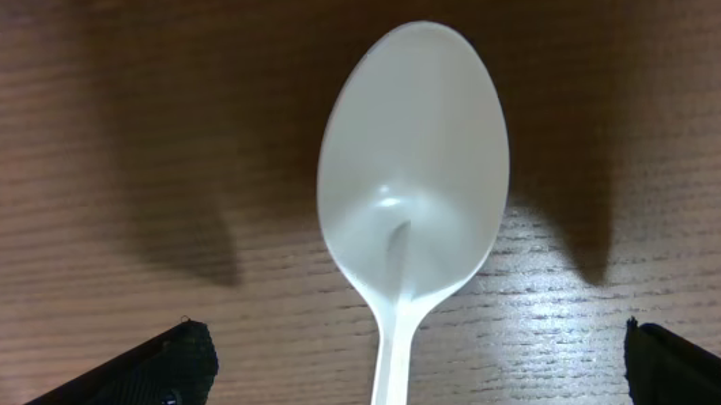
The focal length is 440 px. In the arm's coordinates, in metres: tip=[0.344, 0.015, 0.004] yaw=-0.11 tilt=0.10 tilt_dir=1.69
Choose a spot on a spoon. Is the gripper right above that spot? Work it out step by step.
Spoon: at (412, 171)
Spot straight below the gripper: (411, 316)
Offset right in the picture: about 0.000 m
Offset up in the picture: about 0.036 m
Picture right, in the arm's axes = (cos(yaw), sin(yaw)) = (cos(-0.11), sin(-0.11)) = (0.994, -0.110)
Picture up, in the arm's axes = (-sin(yaw), cos(yaw)) = (0.110, 0.994)
Move = offset right * picture right + offset up * picture up = 0.000 * (0.994, -0.110) + 0.036 * (0.110, 0.994) = (0.004, 0.036) m
Target = tip + move = (0.344, 0.015) + (0.004, 0.036) = (0.348, 0.051) m
Distance to move = sqrt(0.004^2 + 0.036^2) = 0.036 m
Lined up (within 0.02 m)? 0.036 >= 0.02, so no
